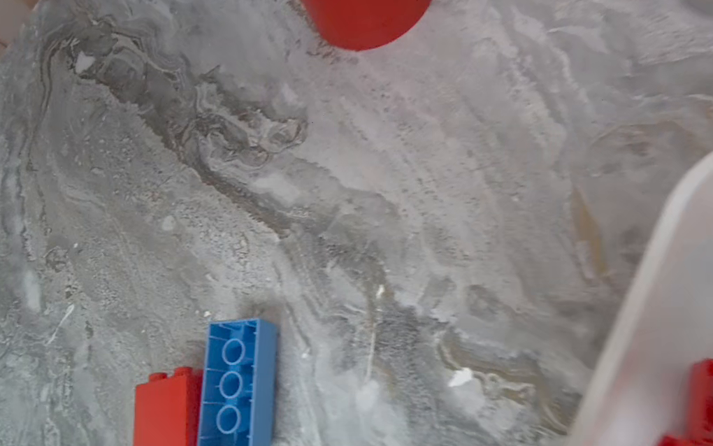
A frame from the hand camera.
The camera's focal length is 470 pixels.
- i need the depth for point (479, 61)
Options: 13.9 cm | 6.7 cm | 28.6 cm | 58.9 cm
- 28.6 cm
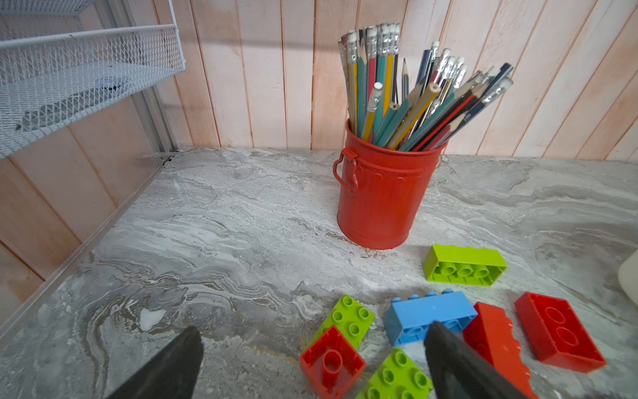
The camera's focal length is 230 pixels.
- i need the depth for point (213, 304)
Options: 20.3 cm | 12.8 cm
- 20.3 cm
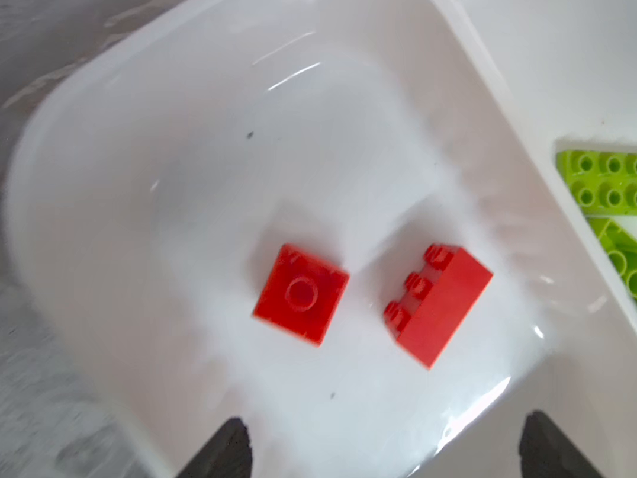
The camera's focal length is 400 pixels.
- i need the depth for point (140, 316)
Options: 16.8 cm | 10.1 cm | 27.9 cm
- 16.8 cm
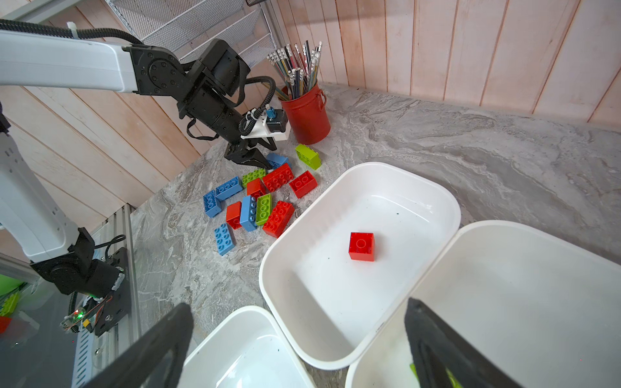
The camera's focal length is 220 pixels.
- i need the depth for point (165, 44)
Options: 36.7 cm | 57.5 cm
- 57.5 cm
